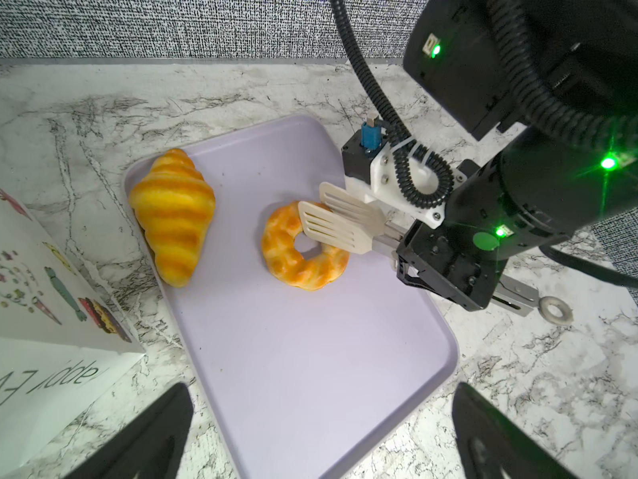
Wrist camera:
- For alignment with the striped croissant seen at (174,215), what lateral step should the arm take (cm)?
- left: 14.2 centimeters
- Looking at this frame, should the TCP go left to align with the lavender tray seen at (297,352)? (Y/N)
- Y
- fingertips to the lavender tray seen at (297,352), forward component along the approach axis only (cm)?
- 14.8 centimeters
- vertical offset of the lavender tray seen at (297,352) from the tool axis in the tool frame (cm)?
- down: 13.8 centimeters
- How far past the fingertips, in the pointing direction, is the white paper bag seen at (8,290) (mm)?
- 48 millimeters
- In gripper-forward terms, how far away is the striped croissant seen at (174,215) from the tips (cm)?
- 19.1 centimeters
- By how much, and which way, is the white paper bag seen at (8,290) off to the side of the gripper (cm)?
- left: 15.1 centimeters
